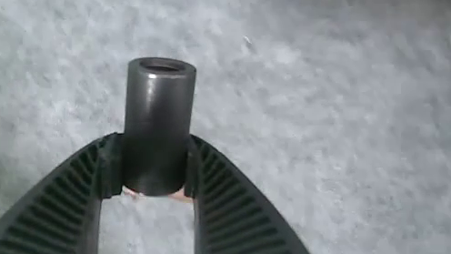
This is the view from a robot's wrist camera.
[INFO] true width of the black sleeve (millimeters): 19
[INFO] depth of the black sleeve (millimeters): 117
[INFO] the black sleeve real-world length (millimeters): 43
